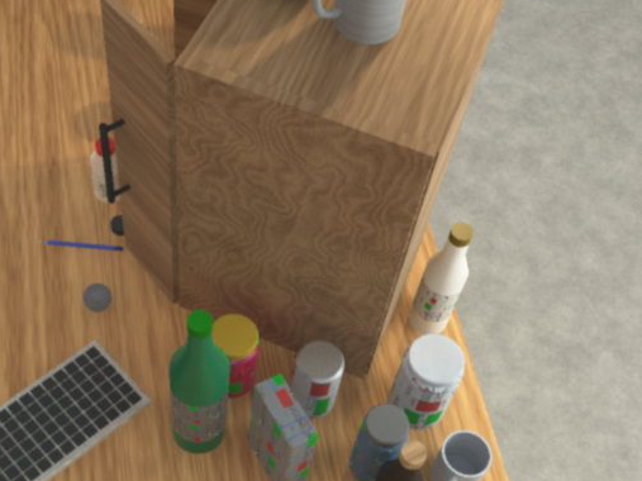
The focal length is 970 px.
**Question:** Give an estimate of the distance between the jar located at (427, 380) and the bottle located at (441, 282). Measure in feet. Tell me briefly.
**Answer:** Close to 0.5 ft.

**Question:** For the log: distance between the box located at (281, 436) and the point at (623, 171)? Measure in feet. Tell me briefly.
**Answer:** About 6.1 ft, straight-line.

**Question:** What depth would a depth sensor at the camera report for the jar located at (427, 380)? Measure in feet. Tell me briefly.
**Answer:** 4.2 ft from the camera.

